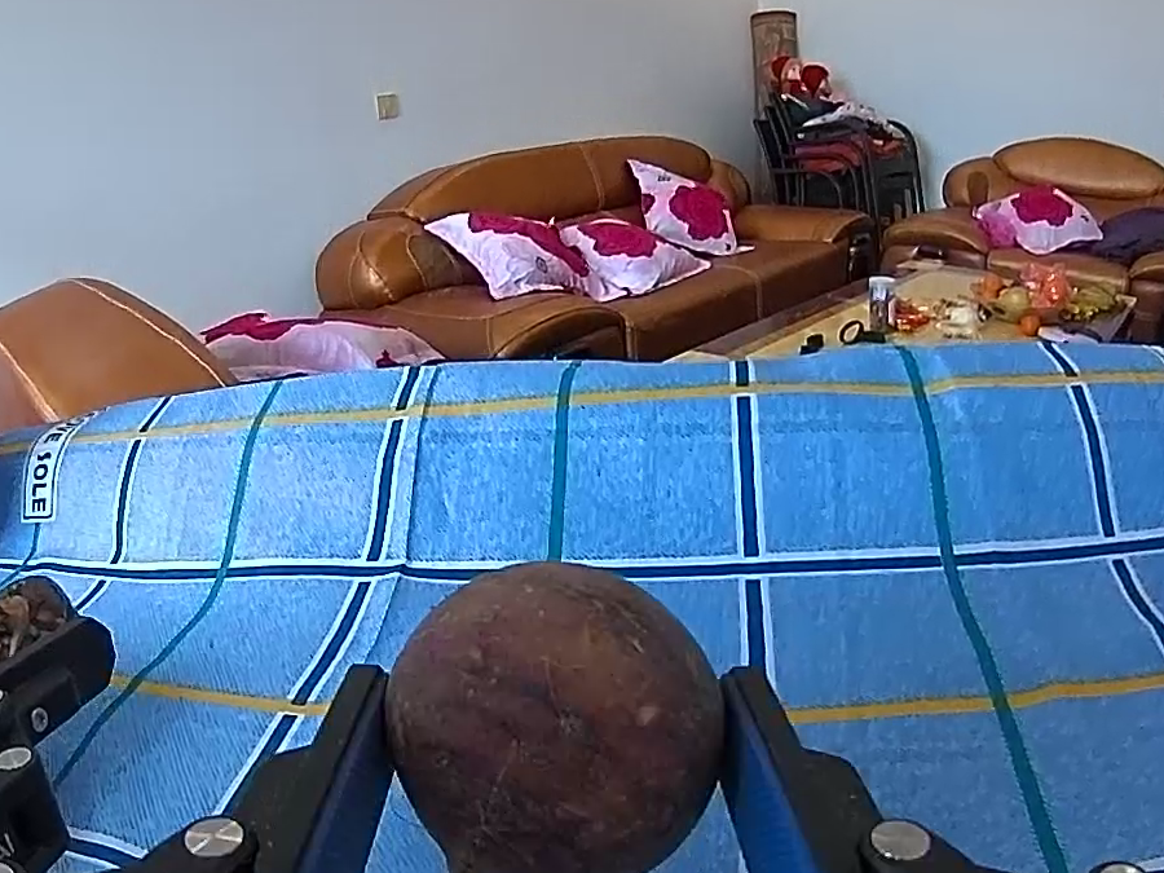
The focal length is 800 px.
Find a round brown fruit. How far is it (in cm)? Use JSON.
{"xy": [554, 727], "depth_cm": 9.3}
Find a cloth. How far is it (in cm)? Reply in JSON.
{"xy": [929, 622], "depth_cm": 25.3}
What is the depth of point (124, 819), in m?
0.210
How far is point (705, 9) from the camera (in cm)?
348.7
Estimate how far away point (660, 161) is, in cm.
309.1
